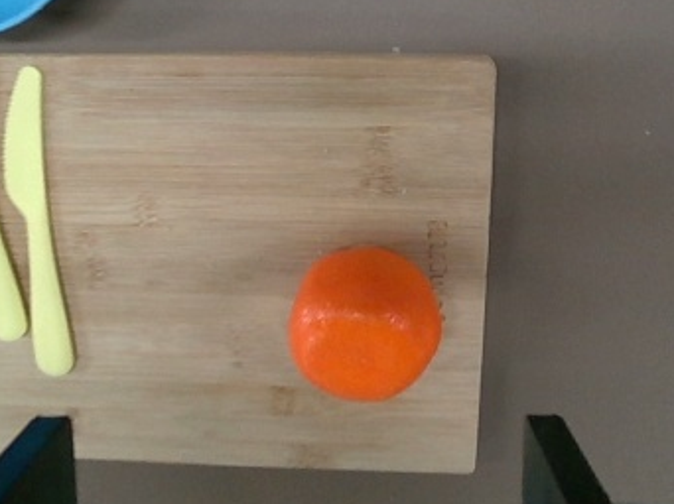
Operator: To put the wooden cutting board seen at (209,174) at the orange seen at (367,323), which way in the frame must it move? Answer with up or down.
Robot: Down.
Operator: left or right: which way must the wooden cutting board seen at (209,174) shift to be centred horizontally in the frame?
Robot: Right.
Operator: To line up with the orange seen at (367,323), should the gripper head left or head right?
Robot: Right.
